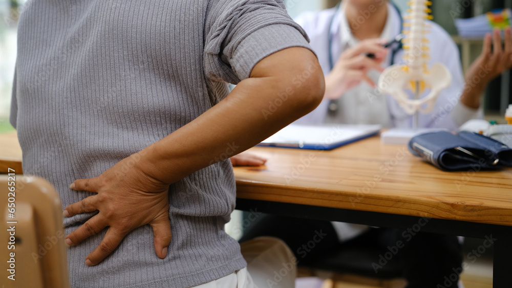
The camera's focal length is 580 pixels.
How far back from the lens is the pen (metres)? 1.33 metres.
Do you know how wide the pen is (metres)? 0.01 metres.
